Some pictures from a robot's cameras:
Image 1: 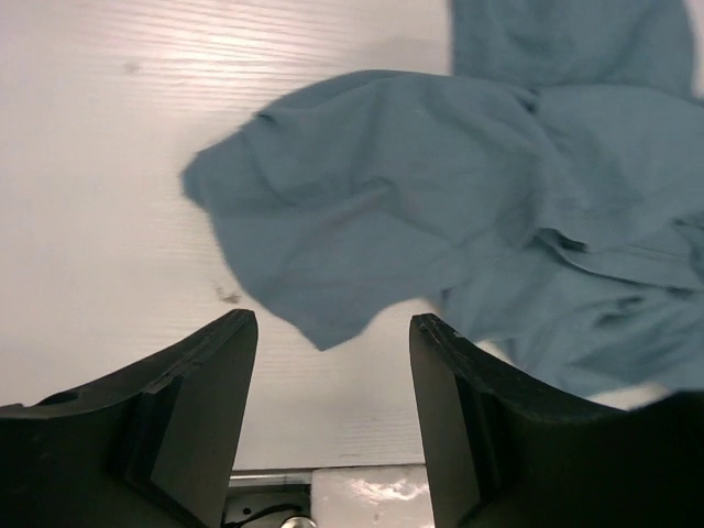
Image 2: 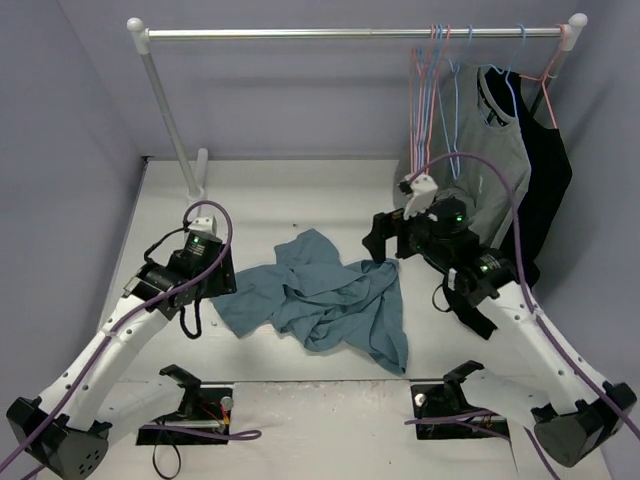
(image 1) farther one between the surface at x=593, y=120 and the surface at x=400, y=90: The surface at x=593, y=120
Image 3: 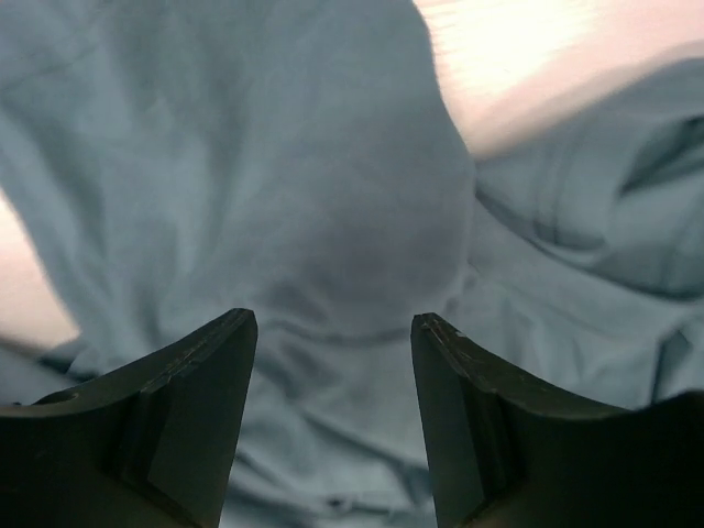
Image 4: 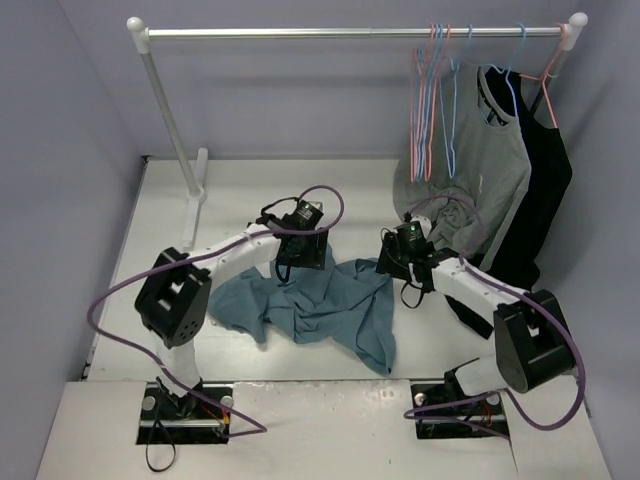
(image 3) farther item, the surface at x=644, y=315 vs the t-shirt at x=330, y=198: The surface at x=644, y=315
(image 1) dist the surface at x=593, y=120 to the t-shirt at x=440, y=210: 13.0 cm
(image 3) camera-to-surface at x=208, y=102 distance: 16.1 cm
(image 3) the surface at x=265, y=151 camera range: 17.1 cm
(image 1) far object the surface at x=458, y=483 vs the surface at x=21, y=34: The surface at x=21, y=34
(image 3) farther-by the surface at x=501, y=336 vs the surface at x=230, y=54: 7.0 cm
